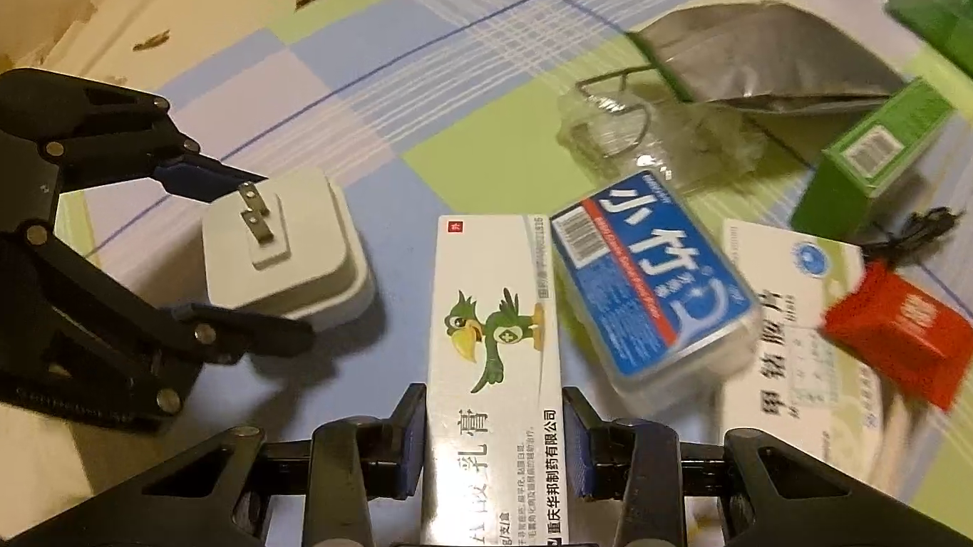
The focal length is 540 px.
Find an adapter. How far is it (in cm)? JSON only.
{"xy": [289, 256], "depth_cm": 18.1}
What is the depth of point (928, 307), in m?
0.154
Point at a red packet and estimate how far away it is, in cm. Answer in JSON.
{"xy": [902, 342], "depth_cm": 15.3}
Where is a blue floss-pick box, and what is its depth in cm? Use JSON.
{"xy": [652, 278], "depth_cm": 17.0}
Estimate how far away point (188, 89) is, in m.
0.313
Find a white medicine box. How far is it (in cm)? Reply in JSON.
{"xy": [802, 342], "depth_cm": 17.7}
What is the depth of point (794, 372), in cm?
17.1
